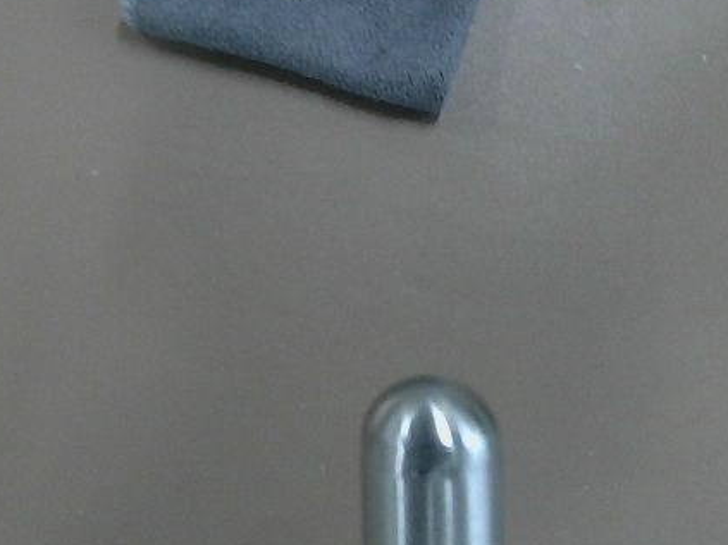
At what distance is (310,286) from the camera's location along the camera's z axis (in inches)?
11.09

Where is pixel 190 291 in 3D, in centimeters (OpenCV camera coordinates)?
(-6.1, 0.7, 28.1)

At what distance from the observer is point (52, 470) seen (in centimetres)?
27.5

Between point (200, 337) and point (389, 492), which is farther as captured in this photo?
point (200, 337)

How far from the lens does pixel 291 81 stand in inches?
11.39

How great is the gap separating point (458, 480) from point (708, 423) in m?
0.17

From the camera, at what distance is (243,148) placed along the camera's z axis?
287 millimetres

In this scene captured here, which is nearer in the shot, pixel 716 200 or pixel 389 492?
pixel 389 492

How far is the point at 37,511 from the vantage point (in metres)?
0.27

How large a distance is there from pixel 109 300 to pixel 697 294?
207 millimetres

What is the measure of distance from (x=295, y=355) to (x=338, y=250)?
4.0 cm

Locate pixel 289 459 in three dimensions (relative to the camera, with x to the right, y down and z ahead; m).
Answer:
(-0.025, 0.064, 0.276)

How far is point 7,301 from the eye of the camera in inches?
11.06

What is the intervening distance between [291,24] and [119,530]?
0.18 metres

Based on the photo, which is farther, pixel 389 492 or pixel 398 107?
pixel 398 107

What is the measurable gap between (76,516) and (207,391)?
60 mm

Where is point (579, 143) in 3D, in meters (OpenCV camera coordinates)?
(0.078, -0.047, 0.287)

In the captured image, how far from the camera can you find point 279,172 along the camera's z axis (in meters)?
0.29

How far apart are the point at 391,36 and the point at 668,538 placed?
0.20 m

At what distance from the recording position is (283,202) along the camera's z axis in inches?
11.21

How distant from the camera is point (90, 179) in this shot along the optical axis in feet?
0.94
